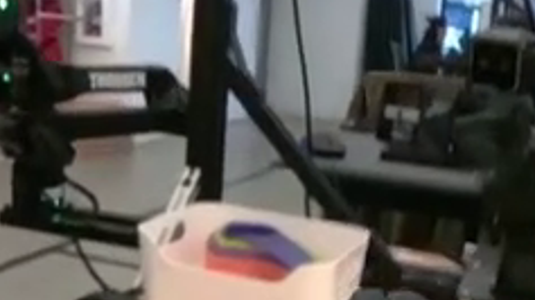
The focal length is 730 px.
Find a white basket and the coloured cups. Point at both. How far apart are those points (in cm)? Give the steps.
White basket: at (262, 298), depth ≈ 63.9 cm
Coloured cups: at (251, 251), depth ≈ 68.2 cm
Gap across the image ≈ 4.0 cm
Depth gap = 68.2 − 63.9 = 4.3 cm
Total distance = √(gap across the image² + depth gap²) = √(4.0² + 4.3²) = 5.9 cm
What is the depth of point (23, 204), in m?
0.912
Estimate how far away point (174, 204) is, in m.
0.796
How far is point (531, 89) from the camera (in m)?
0.601
